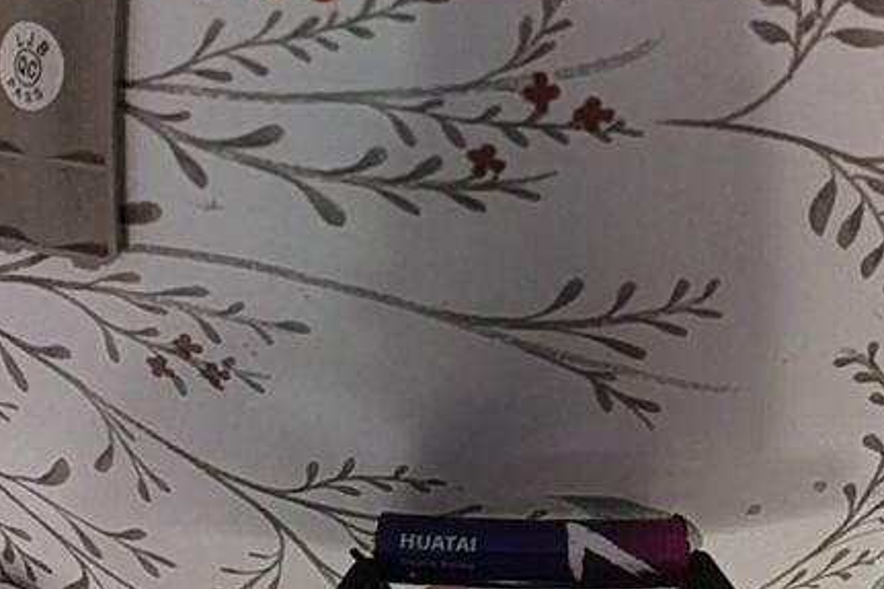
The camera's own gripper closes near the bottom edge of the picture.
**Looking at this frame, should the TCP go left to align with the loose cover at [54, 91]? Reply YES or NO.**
YES

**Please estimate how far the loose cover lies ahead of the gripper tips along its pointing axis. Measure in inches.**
Close to 0.4 inches.

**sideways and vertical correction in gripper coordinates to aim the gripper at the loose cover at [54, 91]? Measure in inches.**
Move the gripper 2.3 inches left and 2.8 inches up.

